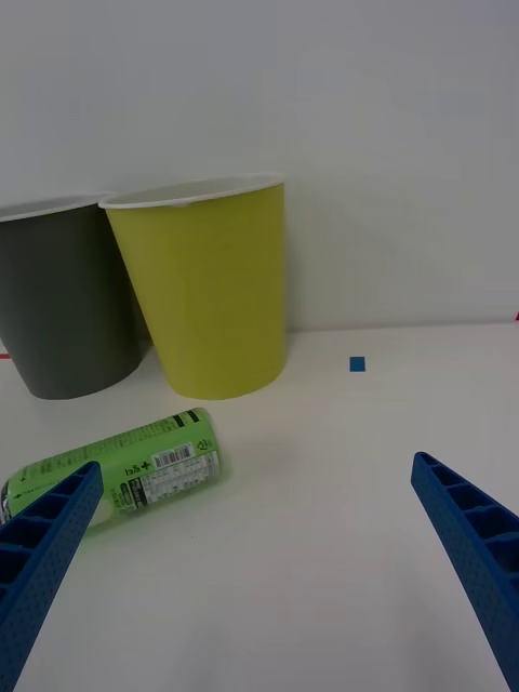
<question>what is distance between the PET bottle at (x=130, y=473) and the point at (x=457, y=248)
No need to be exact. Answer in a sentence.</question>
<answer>My estimate is 48 centimetres.</answer>
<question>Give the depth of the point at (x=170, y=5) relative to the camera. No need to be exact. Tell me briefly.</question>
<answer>Close to 47 centimetres.</answer>
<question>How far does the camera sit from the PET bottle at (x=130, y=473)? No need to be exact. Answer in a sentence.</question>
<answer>It's roughly 33 centimetres from the lens.</answer>
